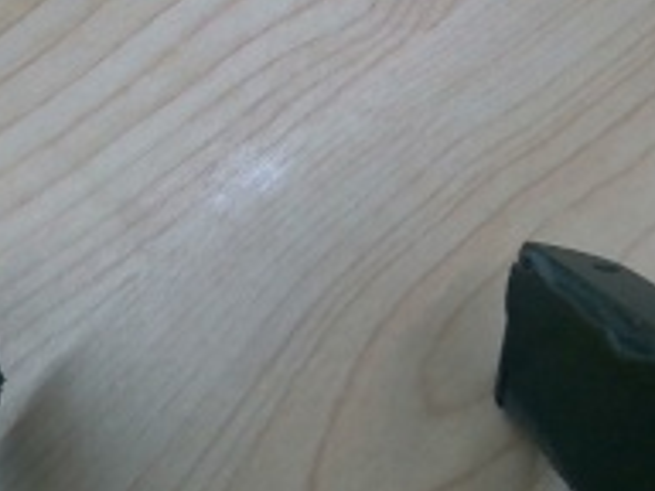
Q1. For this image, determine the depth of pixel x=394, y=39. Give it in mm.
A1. 139

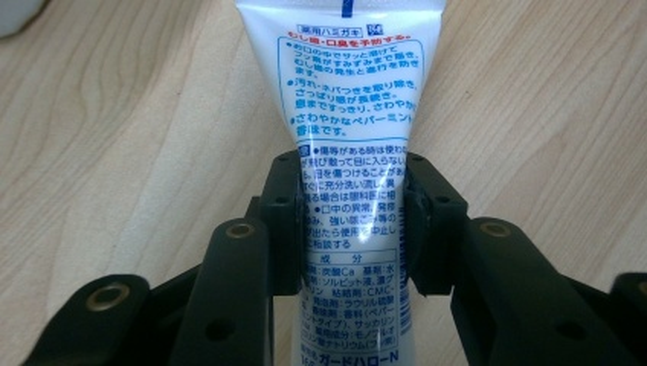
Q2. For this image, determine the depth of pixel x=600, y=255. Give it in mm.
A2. 124

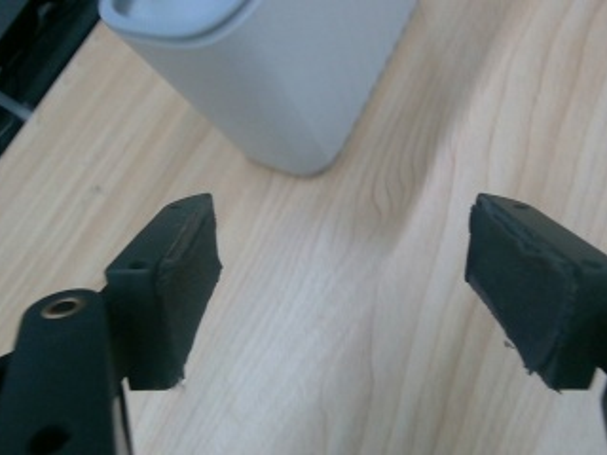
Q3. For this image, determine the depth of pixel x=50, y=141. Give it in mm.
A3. 340

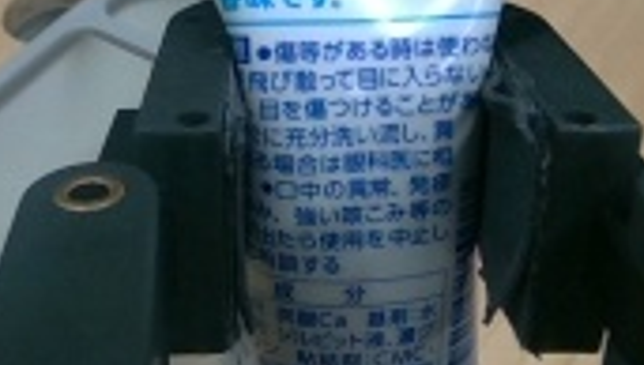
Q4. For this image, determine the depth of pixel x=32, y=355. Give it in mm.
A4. 58

